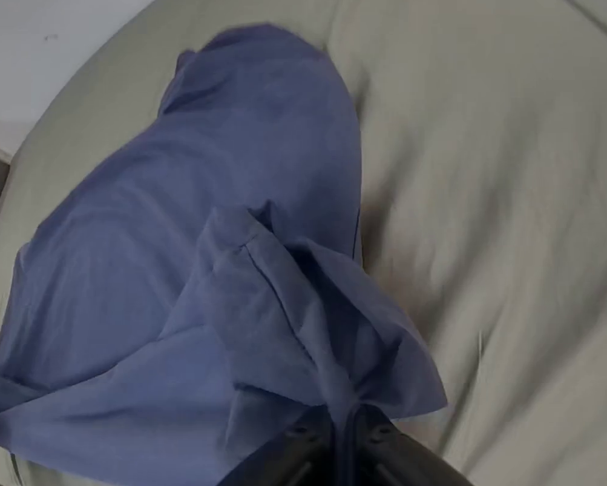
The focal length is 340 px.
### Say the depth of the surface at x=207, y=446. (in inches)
7.6 inches

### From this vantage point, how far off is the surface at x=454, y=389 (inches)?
5.8 inches

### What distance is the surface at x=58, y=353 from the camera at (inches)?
12.8 inches

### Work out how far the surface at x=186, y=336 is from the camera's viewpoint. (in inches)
8.8 inches

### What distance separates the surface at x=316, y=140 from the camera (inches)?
9.7 inches

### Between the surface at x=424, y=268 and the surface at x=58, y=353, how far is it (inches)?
15.7 inches

